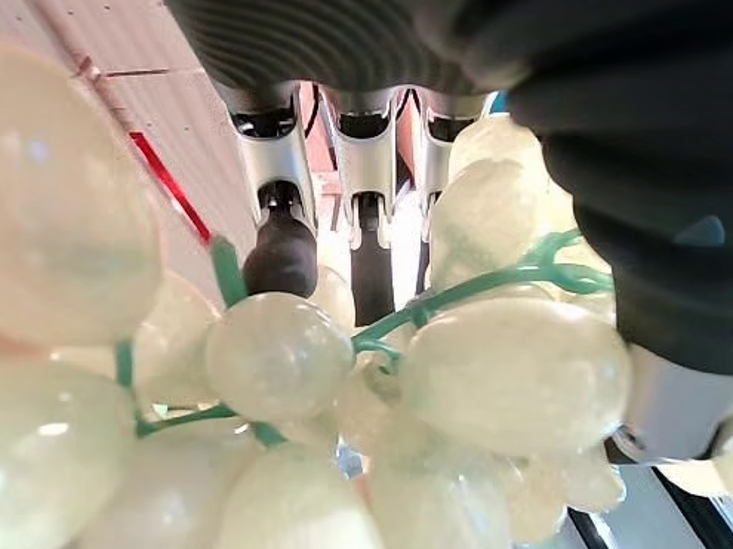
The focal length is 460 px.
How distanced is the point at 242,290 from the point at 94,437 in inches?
1.48

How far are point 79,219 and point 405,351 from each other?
2.09 inches

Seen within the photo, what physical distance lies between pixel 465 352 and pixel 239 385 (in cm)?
3.8

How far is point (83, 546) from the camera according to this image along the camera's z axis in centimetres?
7.1

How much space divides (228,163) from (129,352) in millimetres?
298

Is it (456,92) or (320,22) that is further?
(456,92)

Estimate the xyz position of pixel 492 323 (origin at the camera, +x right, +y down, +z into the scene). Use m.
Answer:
(0.021, 0.008, 0.076)

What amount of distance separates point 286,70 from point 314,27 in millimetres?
17

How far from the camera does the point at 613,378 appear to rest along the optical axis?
0.069 m

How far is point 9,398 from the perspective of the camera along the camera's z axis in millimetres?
66

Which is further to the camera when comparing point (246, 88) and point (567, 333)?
point (246, 88)

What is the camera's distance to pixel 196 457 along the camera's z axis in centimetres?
7.9

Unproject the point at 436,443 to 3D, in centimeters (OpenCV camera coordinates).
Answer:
(1.2, 3.1, 8.0)

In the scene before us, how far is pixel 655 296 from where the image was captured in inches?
2.41

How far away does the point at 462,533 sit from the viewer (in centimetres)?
7.3

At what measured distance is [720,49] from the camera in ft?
0.141

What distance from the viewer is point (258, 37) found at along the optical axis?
0.081 m

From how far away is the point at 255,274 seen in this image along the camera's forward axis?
10.4 centimetres

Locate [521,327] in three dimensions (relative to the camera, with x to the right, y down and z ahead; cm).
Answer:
(2.6, 0.9, 7.4)

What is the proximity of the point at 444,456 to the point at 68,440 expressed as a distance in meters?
0.058

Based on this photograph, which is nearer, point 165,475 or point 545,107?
point 545,107
